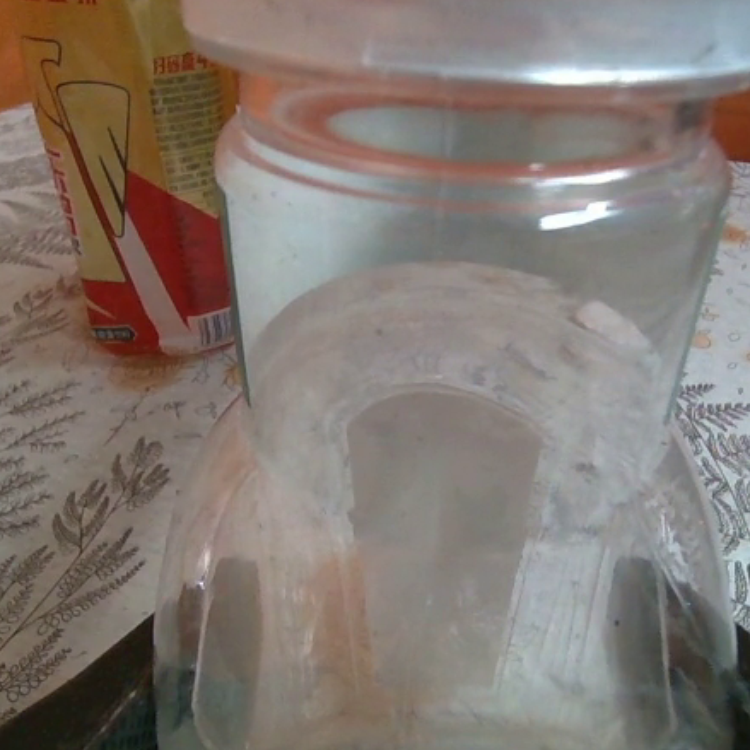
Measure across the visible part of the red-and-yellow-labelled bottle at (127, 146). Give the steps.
Actual span ≈ 5.9 cm
Endpoints: (51, 165), (225, 122)
Span in the image = sqrt((225 - 51)^2 + (165 - 122)^2) = 179 px
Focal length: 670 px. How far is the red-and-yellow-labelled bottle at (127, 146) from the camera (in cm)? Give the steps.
Depth = focal length * actual span / span in the image = 670 * 5.9 / 179 = 22.1 cm
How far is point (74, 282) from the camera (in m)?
0.310
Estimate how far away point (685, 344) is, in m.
0.292
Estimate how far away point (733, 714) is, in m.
0.059
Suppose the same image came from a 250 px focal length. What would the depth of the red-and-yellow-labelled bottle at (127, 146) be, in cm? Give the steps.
Depth = focal length * actual span / span in the image = 250 * 5.9 / 179 = 8.2 cm
